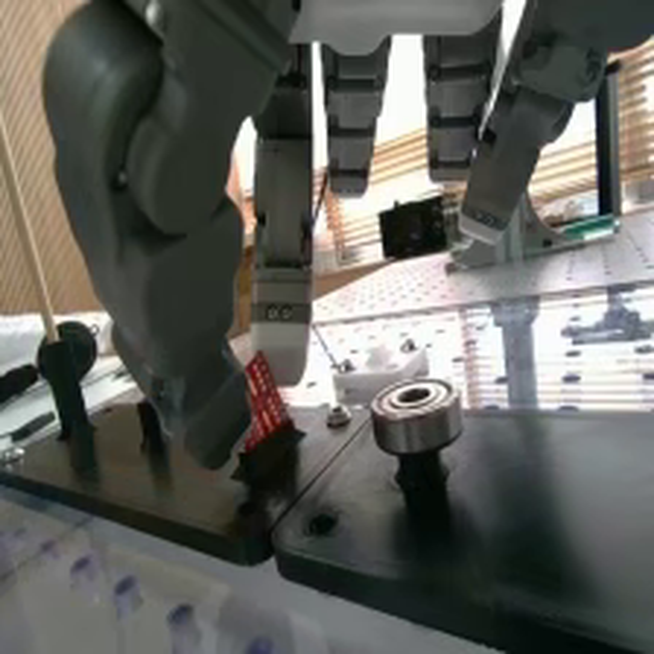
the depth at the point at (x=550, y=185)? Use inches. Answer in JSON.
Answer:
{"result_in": 87.0}
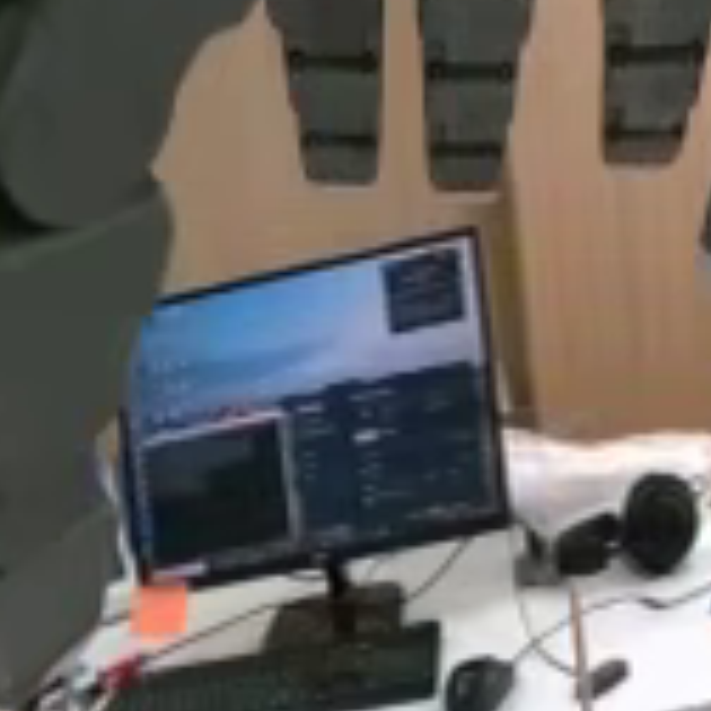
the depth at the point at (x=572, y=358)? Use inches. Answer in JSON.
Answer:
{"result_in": 105.7}
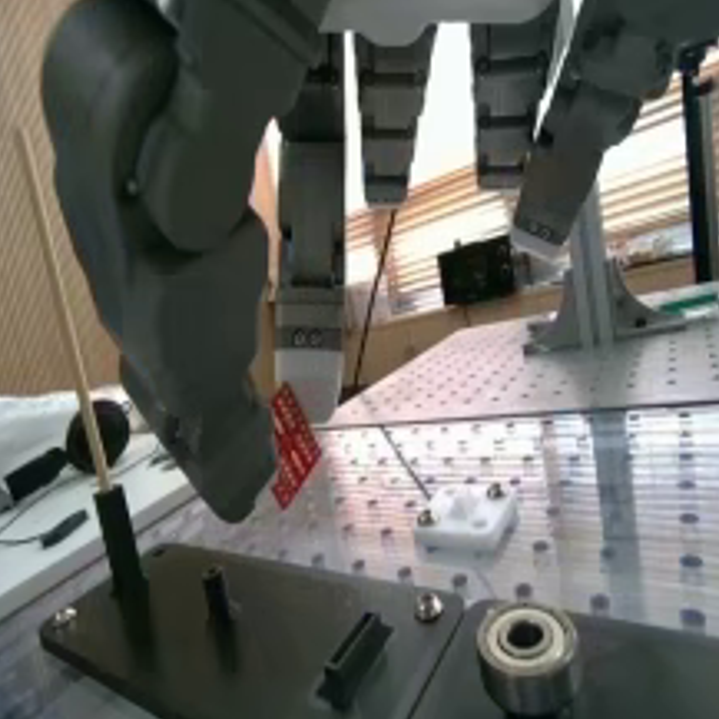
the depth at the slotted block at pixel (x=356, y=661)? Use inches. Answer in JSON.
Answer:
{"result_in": 5.5}
